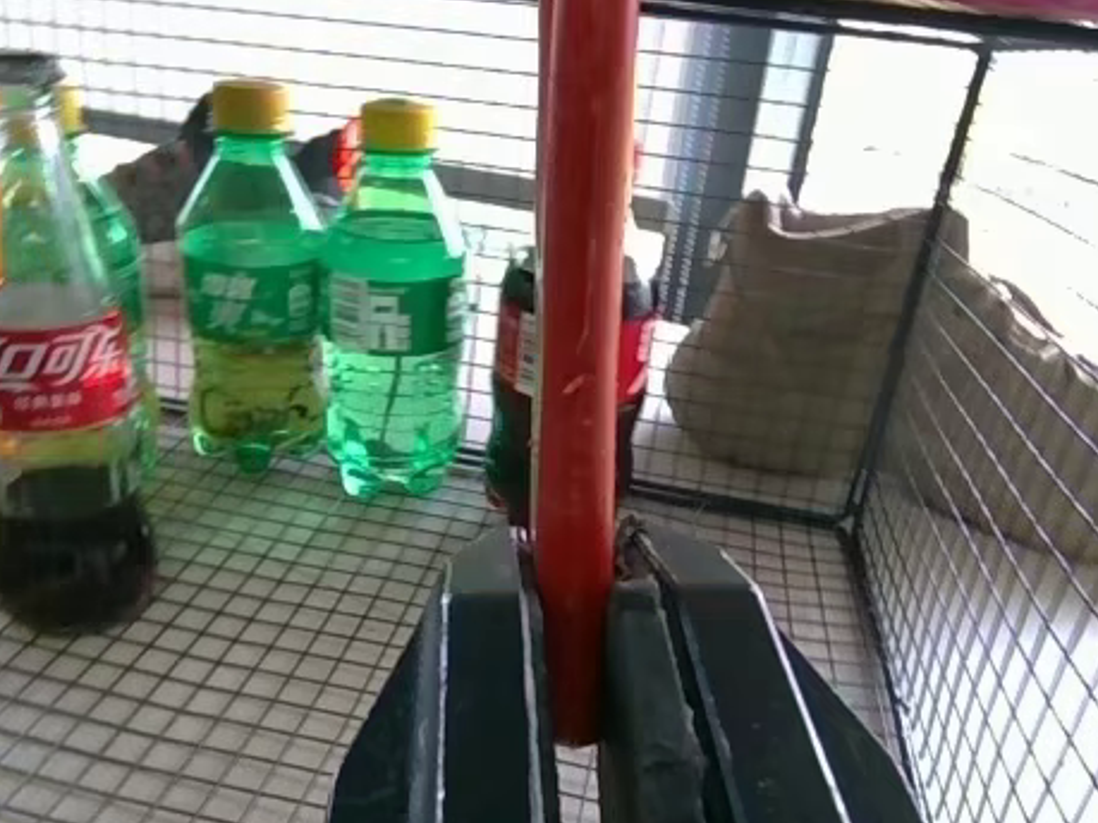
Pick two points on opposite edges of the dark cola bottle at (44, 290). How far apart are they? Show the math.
Physical size: about 17.5 cm
Edges: (32, 54), (63, 630)
Size in pixels = sqrt((63 - 32)^2 + (630 - 54)^2) = 577 px
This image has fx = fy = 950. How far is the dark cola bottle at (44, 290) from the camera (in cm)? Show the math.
Distance = focal length * physical size / size in pixels = 950 * 17.5 / 577 = 28.8 cm
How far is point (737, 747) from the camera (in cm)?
6.3
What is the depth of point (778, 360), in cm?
42.7
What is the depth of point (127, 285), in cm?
35.9
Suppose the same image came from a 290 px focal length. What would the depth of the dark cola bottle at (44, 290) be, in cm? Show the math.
Distance = focal length * physical size / size in pixels = 290 * 17.5 / 577 = 8.8 cm
